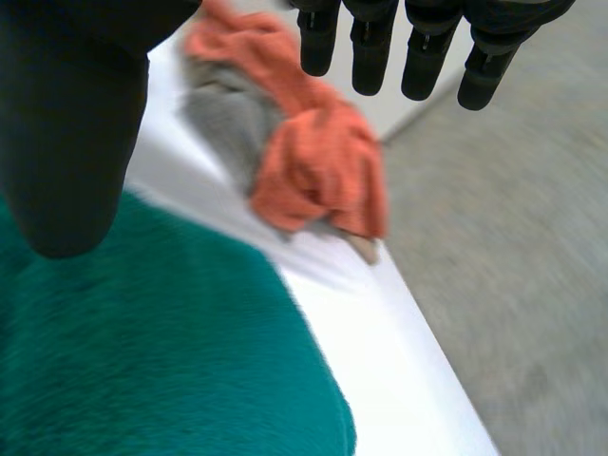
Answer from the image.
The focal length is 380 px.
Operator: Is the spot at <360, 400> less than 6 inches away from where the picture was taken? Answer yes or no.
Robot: no
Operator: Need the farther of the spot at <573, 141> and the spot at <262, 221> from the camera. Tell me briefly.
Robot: Probably the spot at <573, 141>.
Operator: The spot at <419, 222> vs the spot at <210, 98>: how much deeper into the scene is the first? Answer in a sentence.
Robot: It's 13.7 inches deeper.
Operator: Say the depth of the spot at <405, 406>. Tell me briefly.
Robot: Looks like 16.0 inches.
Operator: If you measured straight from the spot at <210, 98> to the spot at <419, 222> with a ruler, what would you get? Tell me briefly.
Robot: Estimated: 20.5 inches.
